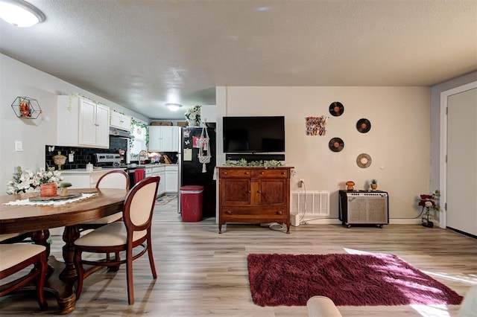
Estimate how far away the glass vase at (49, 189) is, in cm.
192.8
